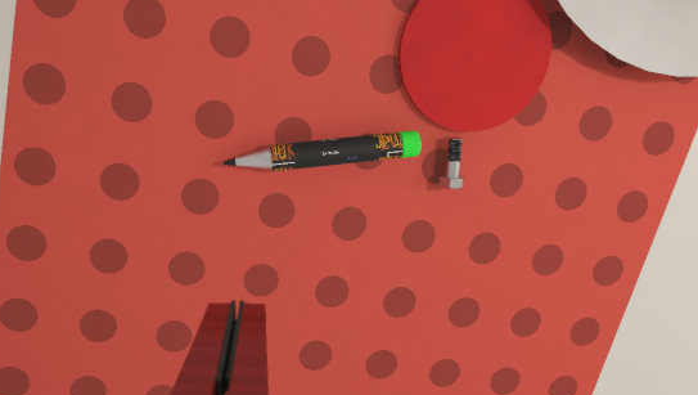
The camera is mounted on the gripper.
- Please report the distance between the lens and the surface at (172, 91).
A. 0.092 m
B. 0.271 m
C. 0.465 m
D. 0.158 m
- B
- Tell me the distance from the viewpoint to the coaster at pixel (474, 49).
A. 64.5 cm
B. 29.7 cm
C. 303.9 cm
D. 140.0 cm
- B
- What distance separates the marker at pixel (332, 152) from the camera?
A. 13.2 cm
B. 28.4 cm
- B
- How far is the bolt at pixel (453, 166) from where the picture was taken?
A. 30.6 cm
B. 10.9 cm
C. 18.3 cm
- A
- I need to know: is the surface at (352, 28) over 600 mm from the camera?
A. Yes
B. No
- B
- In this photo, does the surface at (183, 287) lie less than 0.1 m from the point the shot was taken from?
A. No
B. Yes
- A
